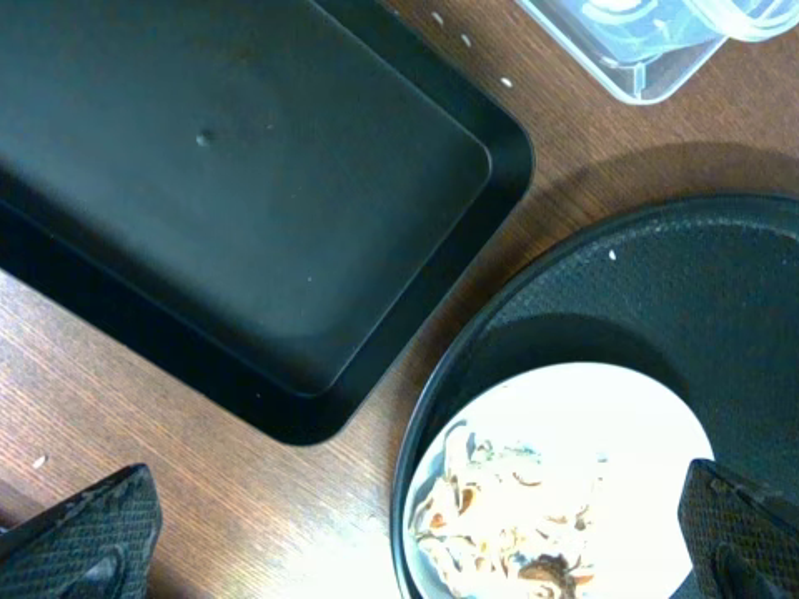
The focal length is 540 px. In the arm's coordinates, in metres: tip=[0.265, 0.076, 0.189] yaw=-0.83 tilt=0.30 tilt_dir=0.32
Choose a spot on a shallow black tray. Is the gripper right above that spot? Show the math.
Shallow black tray: at (240, 175)
Going straight down, the gripper lands at: (378, 294)
Error right in the picture: about -0.068 m
Error up in the picture: about 0.062 m
Picture right, in the arm's axes = (cos(yaw), sin(yaw)) = (cos(-0.83), sin(-0.83)) = (0.675, -0.738)
Picture up, in the arm's axes = (-sin(yaw), cos(yaw)) = (0.738, 0.675)
Move = error right * picture right + error up * picture up = -0.068 * (0.675, -0.738) + 0.062 * (0.738, 0.675) = (0.000, 0.092) m
New position = tip + move = (0.265, 0.076) + (0.000, 0.092) = (0.265, 0.168) m
Distance to move = sqrt(0.000^2 + 0.092^2) = 0.092 m
Lined up (within 0.02 m)? 0.092 >= 0.02, so no
